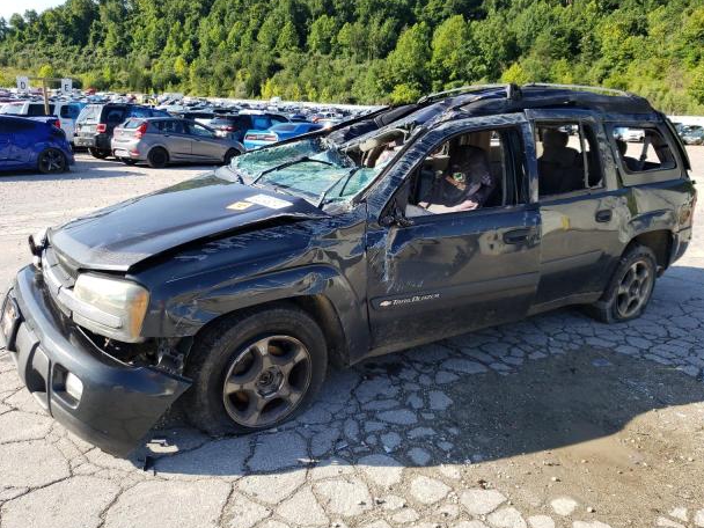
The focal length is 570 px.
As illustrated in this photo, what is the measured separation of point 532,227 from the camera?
3705 mm

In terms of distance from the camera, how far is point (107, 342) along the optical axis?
274cm

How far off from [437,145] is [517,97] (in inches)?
35.7

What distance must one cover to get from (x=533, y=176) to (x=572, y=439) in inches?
64.9

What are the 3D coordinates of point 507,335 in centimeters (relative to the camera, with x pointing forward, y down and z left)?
(449, 56, -123)

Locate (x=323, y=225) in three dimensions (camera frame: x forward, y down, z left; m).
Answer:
(2.97, -0.20, 0.15)

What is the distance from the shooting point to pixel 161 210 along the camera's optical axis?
3245 mm

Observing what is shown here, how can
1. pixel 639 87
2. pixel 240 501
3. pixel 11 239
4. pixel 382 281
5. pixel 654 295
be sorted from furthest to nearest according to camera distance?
pixel 639 87, pixel 11 239, pixel 654 295, pixel 382 281, pixel 240 501

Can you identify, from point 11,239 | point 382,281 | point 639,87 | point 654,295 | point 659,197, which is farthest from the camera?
point 639,87

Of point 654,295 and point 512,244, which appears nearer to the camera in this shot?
point 512,244

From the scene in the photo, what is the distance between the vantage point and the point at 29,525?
7.64 ft

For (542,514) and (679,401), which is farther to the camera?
(679,401)

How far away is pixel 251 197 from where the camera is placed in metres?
3.32

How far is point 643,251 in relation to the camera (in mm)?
4721

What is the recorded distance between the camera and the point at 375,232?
3088 millimetres

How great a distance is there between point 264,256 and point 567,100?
8.97ft

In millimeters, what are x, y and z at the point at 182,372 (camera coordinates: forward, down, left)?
(2654, 507, 795)

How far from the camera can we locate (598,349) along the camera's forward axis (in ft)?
14.2

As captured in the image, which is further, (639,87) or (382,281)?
(639,87)

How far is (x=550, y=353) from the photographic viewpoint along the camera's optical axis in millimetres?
4222

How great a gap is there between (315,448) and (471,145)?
233cm

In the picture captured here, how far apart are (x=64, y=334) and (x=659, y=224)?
4.40 meters

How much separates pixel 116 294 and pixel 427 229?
170cm
